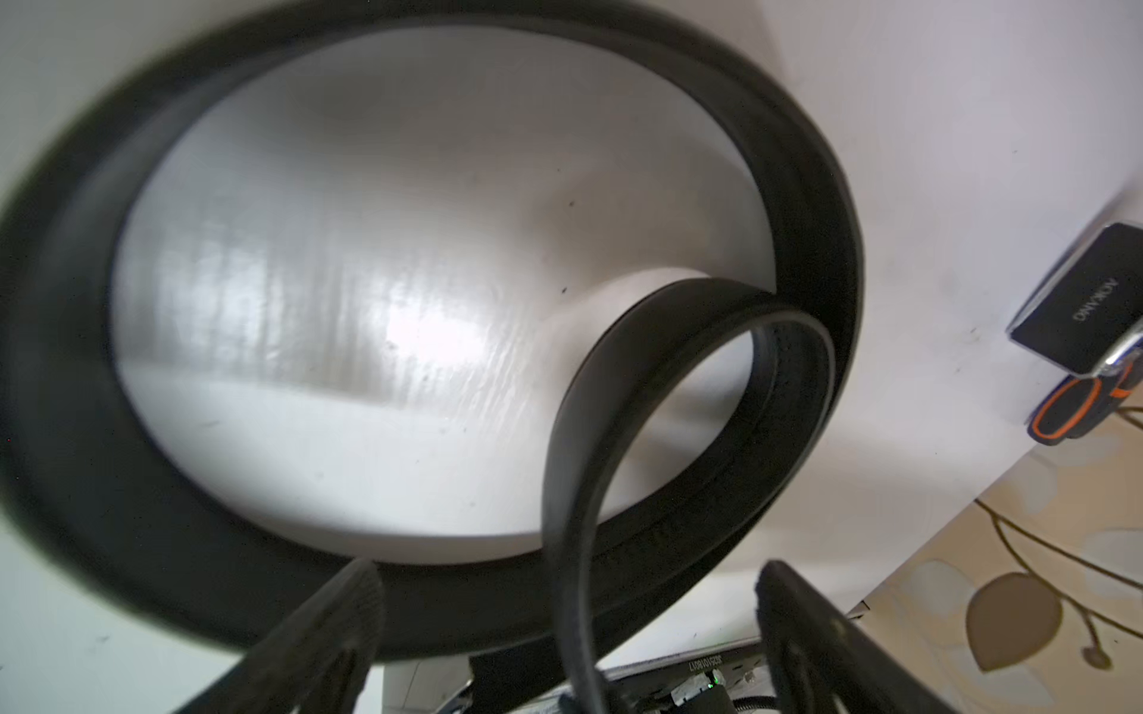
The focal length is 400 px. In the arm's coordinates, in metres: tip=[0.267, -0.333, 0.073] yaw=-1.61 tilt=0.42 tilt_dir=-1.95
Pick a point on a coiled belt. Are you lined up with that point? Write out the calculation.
Coiled belt: pixel (109, 504)
Where the gripper would land: (507, 425)
Offset right in the image ≈ -0.093 m
Offset up in the image ≈ 0.019 m, ignoring height (the point only appears below the landing spot because of the viewpoint)
Image right, in the arm's axes = (cos(yaw), sin(yaw)) = (cos(-1.61), sin(-1.61)) = (-0.039, -0.999)
Image up, in the arm's axes = (-sin(yaw), cos(yaw)) = (0.999, -0.039)
Move = offset right * image right + offset up * image up = -0.093 * (-0.039, -0.999) + 0.019 * (0.999, -0.039) = (0.023, 0.092) m
Goal = tip + move = (0.267, -0.333) + (0.023, 0.092) = (0.290, -0.241) m
Distance to move = sqrt(0.023^2 + 0.092^2) = 0.095 m
Lined up (within 0.02 m)? 0.095 >= 0.02, so no
